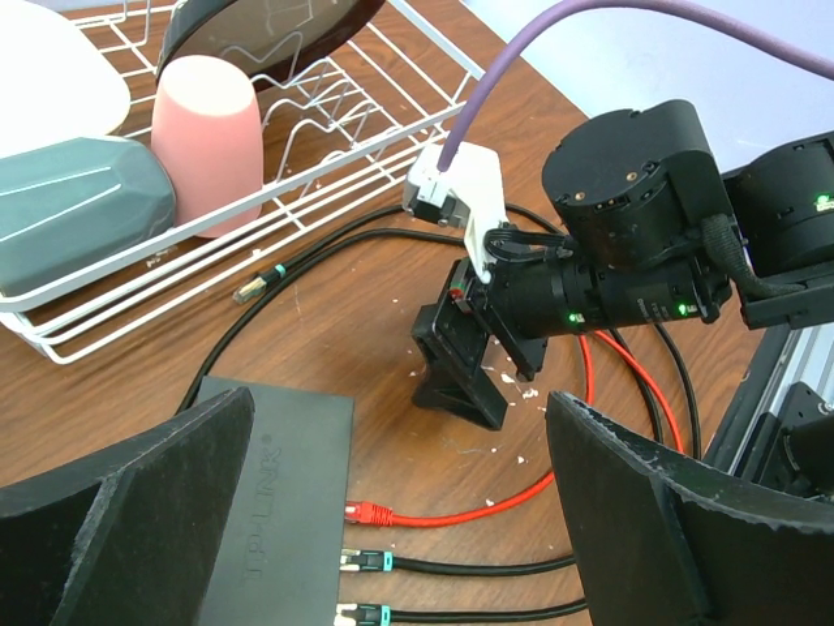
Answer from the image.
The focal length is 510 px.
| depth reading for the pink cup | 31.1 centimetres |
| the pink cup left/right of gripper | left |
